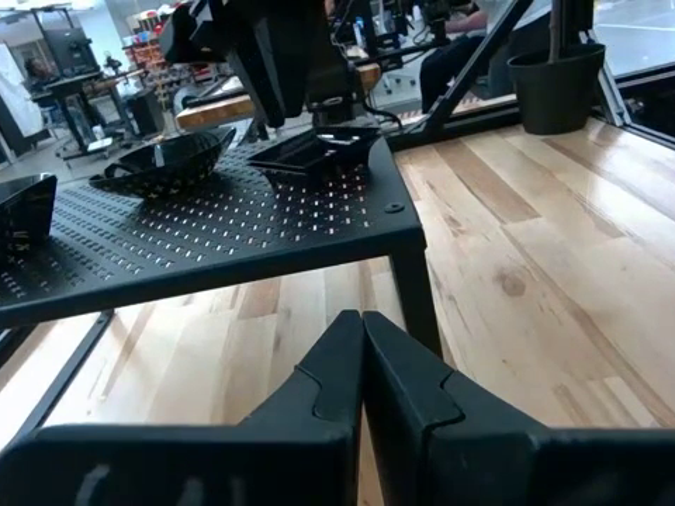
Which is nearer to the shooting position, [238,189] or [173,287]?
[173,287]

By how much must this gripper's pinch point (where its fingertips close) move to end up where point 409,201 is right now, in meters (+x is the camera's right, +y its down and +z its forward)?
(0.027, -0.045, 0.108)

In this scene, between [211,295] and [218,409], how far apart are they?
0.540ft

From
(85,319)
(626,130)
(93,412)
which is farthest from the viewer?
(626,130)

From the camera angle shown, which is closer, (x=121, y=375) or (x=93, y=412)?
(x=93, y=412)

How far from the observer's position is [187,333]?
41.1 cm

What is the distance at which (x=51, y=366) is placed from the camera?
0.414 metres

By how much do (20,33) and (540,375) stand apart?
13.761ft

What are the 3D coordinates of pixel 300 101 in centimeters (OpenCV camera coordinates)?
(-2.3, -9.2, 27.8)

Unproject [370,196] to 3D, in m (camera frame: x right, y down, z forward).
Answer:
(0.017, -0.029, 0.233)

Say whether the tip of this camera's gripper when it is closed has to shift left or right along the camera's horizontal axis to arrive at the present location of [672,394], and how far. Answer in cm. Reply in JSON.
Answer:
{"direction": "right", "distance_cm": 17.7}

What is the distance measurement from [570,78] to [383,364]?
2.206 feet

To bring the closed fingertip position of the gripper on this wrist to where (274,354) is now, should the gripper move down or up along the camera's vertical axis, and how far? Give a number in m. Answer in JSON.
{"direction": "down", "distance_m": 0.060}

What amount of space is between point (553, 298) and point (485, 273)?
0.203ft

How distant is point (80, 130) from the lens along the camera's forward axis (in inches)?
141.40

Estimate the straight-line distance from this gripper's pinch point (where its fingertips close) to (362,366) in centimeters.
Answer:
3.0

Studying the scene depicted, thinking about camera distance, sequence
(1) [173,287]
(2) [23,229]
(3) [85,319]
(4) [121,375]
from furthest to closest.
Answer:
(3) [85,319]
(4) [121,375]
(2) [23,229]
(1) [173,287]

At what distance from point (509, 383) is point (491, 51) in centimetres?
58.9

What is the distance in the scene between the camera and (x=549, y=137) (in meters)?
0.650

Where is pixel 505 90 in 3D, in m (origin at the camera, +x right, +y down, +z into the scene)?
(0.286, -0.277, 0.782)

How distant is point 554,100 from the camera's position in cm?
64.2

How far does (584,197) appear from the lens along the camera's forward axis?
470mm

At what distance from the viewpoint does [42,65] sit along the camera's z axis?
3.337 m

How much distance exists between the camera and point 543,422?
253 mm

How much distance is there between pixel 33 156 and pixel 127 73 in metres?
1.077

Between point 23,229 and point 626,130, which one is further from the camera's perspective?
point 626,130

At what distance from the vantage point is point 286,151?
29.2 cm
